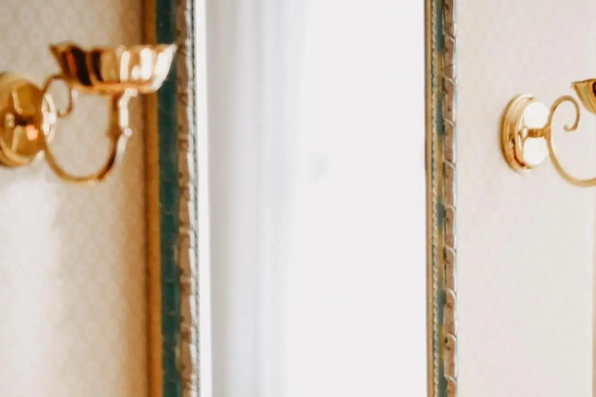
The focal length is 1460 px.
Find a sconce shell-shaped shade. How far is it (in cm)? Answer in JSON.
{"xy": [115, 67], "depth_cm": 150.1}
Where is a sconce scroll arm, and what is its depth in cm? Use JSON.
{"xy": [112, 132], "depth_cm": 152.8}
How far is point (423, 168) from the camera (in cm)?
185.1
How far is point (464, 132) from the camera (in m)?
1.88
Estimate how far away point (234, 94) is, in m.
1.72
